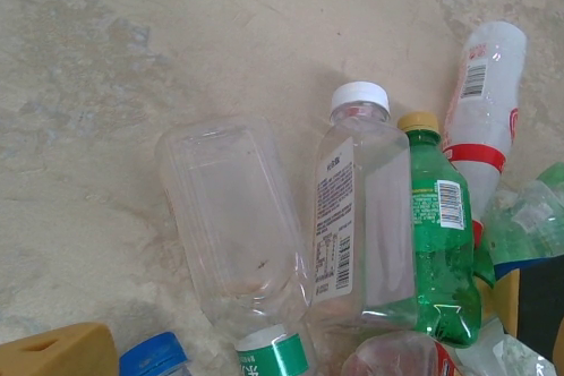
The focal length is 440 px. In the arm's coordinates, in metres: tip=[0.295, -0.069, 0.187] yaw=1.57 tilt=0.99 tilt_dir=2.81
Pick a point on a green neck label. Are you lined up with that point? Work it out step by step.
Green neck label: at (273, 361)
Going straight down, the gripper lands at: (192, 367)
Gap right in the picture ≈ 0.035 m
Gap up in the picture ≈ 0.003 m
Picture right, in the arm's axes = (cos(yaw), sin(yaw)) = (cos(1.57), sin(1.57)) = (0.001, 1.000)
Picture up, in the arm's axes = (-sin(yaw), cos(yaw)) = (-1.000, 0.001)
Move = gap right × picture right + gap up × picture up = 0.035 × (0.001, 1.000) + 0.003 × (-1.000, 0.001) = (-0.003, 0.035) m
Goal = tip + move = (0.295, -0.069) + (-0.003, 0.035) = (0.292, -0.034) m
Length of the move = √((-0.003)² + 0.035²) = 0.035 m
Lined up (within 0.02 m)? 0.035 ≥ 0.02, so no
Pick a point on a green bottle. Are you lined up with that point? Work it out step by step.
Green bottle: at (439, 237)
Going straight down, the gripper lands at: (192, 367)
Gap right in the picture ≈ 0.129 m
Gap up in the picture ≈ 0.075 m
Picture right, in the arm's axes = (cos(yaw), sin(yaw)) = (cos(1.57), sin(1.57)) = (0.001, 1.000)
Picture up, in the arm's axes = (-sin(yaw), cos(yaw)) = (-1.000, 0.001)
Move = gap right × picture right + gap up × picture up = 0.129 × (0.001, 1.000) + 0.075 × (-1.000, 0.001) = (-0.075, 0.129) m
Goal = tip + move = (0.295, -0.069) + (-0.075, 0.129) = (0.220, 0.060) m
Length of the move = √((-0.075)² + 0.129²) = 0.149 m
Lined up (within 0.02 m)? 0.149 ≥ 0.02, so no
